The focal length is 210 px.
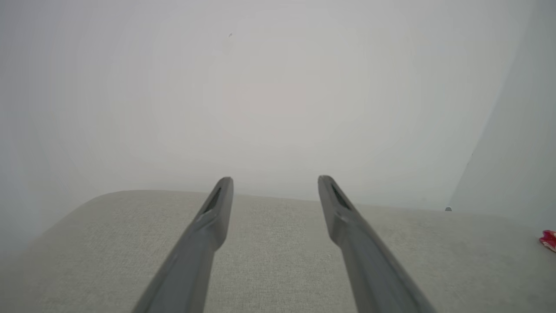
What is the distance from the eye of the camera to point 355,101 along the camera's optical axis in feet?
1.573

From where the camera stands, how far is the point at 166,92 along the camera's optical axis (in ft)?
1.512

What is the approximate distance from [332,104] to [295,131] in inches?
4.11

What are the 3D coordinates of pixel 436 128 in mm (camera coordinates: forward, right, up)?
(510, 382, 51)

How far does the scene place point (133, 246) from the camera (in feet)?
1.012

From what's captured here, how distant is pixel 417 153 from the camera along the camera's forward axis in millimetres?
536

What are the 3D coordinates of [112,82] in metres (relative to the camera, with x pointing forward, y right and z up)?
(0.441, -0.353, 0.143)

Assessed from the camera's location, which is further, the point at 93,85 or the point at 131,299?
the point at 93,85

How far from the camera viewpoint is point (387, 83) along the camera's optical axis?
1.525 feet

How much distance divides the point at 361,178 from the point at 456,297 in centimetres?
32.8

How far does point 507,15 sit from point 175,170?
0.808m

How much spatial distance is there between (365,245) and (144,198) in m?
0.471

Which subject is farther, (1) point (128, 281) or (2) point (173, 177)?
(2) point (173, 177)

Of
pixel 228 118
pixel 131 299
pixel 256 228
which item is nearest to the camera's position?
pixel 131 299

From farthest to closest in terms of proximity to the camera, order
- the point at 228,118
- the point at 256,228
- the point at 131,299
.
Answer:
the point at 228,118 → the point at 256,228 → the point at 131,299

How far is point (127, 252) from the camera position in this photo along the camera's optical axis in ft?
0.982

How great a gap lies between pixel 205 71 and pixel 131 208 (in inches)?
12.05

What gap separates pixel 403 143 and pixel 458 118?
138 mm

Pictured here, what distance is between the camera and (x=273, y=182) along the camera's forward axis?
1.835 feet

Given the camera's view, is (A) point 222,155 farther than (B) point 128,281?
Yes

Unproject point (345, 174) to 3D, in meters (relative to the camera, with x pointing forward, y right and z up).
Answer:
(0.553, 0.173, -0.064)

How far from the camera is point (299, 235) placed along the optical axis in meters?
0.337

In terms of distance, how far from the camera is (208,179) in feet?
1.799
